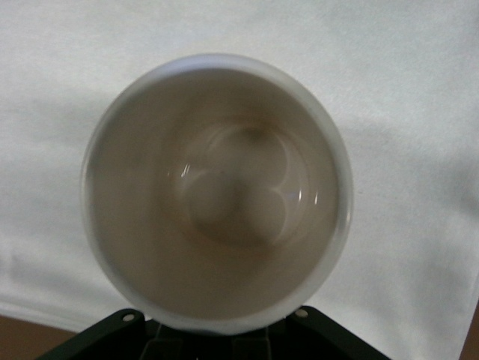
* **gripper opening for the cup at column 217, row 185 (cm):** 9.6
